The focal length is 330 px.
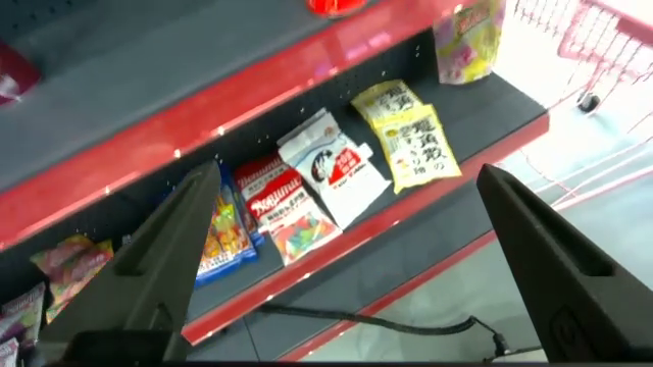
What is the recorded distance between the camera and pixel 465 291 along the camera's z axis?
1.039 m

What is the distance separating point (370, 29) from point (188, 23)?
0.660ft

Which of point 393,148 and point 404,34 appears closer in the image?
point 404,34

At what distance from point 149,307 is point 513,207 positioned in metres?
0.104

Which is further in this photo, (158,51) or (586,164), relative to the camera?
(586,164)

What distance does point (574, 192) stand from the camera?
112.7 centimetres

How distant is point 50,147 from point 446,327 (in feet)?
3.335

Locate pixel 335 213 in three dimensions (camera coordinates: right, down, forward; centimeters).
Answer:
(1.7, 4.3, 66.5)

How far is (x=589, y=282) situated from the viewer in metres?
0.077

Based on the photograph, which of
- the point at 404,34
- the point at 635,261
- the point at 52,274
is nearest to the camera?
the point at 404,34

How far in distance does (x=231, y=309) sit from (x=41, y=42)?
0.499 m

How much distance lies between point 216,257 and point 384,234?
0.553m

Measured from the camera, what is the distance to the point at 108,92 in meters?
0.328

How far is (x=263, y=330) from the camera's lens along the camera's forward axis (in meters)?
0.975

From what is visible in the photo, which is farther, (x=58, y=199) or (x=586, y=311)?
(x=58, y=199)

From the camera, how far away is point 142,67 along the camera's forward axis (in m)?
0.338

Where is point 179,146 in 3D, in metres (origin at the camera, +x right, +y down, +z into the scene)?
(-0.135, -0.041, 0.308)

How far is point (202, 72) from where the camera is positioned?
30.8 centimetres

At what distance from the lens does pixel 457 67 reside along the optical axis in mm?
764

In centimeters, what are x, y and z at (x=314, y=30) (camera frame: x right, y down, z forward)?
(-1.1, -14.9, 31.0)

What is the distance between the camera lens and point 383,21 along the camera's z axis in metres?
0.323

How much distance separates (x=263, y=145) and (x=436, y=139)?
15.14 inches

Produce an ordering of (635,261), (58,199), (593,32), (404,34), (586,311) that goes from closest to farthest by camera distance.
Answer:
(586,311), (58,199), (404,34), (593,32), (635,261)
